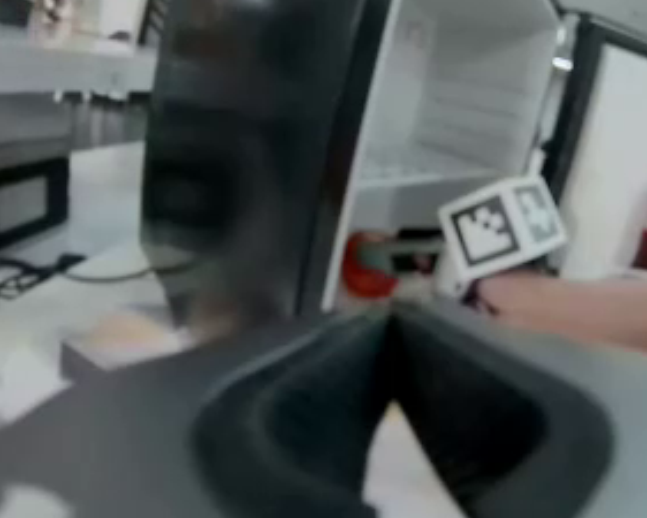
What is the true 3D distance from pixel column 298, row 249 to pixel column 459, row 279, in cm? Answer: Around 15.0 centimetres, point to point.
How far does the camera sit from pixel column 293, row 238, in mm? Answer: Close to 213 millimetres.
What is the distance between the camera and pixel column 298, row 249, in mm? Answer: Roughly 213 millimetres from the viewpoint.
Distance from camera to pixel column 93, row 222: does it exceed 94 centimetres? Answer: Nope.
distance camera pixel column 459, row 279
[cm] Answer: It's 28.7 centimetres away.
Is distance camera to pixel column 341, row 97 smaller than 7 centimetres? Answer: Nope.
